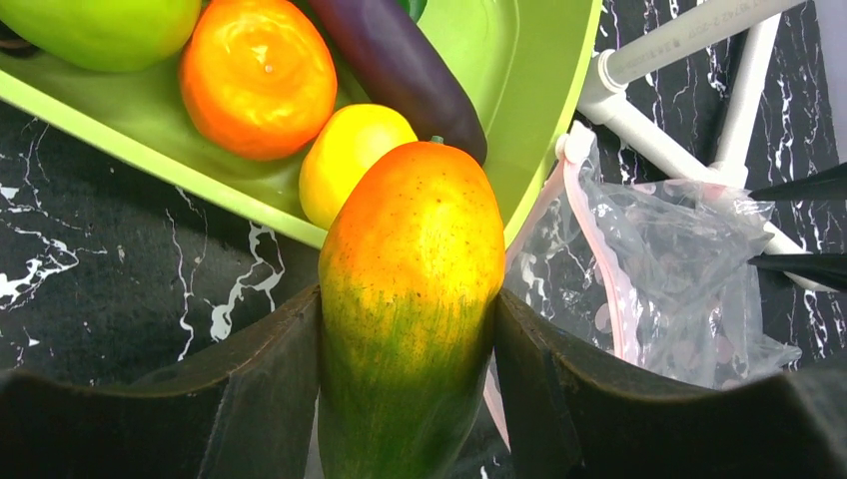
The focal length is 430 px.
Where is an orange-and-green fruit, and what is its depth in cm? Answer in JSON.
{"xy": [413, 251], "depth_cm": 11.3}
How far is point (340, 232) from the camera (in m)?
0.123
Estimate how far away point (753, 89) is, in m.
0.437
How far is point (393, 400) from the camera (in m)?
0.114
